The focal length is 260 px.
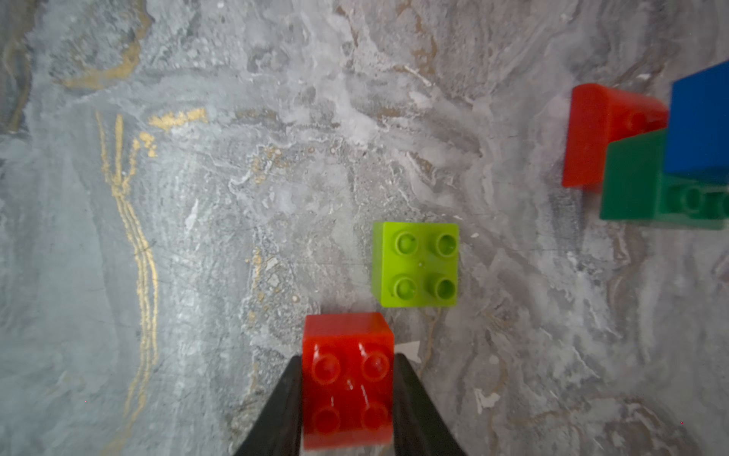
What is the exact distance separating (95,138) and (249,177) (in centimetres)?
6.2

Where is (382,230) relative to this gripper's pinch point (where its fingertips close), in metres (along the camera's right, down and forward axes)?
(0.012, -0.049, 0.005)

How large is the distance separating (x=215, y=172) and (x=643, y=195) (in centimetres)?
17.5

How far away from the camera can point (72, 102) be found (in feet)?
0.34

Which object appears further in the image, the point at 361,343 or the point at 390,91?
the point at 390,91

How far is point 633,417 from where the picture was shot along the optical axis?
13.8 centimetres

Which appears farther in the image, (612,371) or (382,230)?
(612,371)

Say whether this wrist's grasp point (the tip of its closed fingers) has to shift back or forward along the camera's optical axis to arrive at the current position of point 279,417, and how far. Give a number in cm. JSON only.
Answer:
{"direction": "back", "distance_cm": 2.9}

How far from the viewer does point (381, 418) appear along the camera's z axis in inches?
3.34

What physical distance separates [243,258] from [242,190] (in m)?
0.03

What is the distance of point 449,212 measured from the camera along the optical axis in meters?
0.12

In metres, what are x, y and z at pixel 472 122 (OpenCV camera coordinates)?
(0.060, -0.047, 0.125)

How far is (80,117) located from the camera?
0.340 ft

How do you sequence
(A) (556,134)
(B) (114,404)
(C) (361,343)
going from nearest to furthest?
(C) (361,343) < (B) (114,404) < (A) (556,134)

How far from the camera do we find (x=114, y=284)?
0.11 meters

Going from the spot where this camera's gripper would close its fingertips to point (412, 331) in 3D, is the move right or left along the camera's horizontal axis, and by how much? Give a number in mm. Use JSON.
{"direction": "right", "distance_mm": 29}

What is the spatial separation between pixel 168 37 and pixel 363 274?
12.7 centimetres

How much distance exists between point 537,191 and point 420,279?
0.267 feet

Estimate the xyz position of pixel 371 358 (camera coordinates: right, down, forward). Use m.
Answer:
(0.007, 0.042, 0.086)

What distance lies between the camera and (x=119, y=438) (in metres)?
0.11

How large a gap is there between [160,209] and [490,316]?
0.523 ft

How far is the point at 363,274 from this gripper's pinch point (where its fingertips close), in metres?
0.04

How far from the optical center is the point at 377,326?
94 millimetres

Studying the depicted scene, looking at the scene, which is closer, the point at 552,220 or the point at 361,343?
the point at 361,343

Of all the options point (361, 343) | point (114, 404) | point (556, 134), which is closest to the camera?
point (361, 343)

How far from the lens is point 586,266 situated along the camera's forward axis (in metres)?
0.13

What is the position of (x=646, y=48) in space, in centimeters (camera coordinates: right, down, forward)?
(16.0, -8.9, 13.7)
